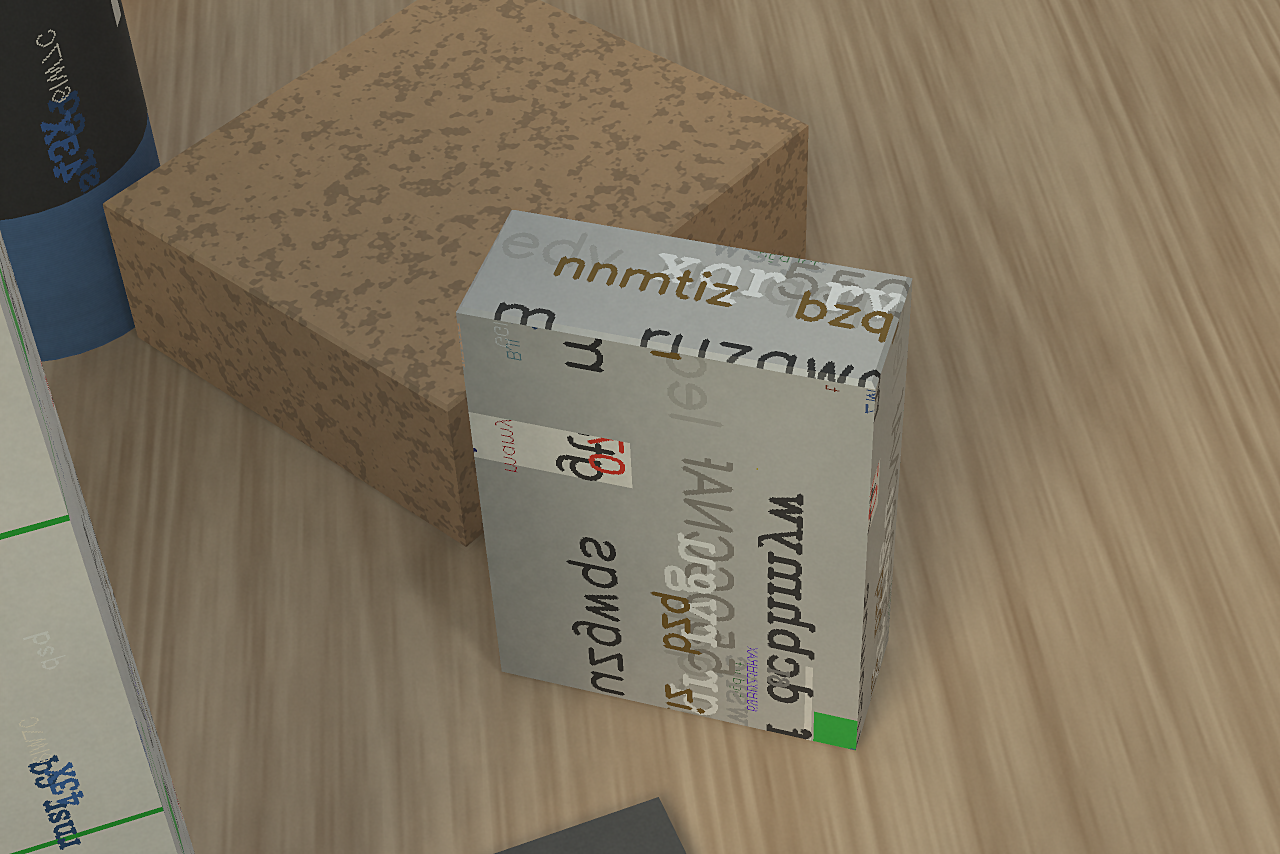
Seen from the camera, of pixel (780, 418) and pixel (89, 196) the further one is pixel (89, 196).
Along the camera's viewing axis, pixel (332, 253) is 44.5 cm out.
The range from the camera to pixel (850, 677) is 38.6 cm.
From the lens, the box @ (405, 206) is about 45.5 cm away.
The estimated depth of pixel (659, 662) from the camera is 39.9 cm.
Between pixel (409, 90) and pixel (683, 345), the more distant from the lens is pixel (409, 90).
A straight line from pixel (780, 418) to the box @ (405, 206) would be 13.6 cm long.
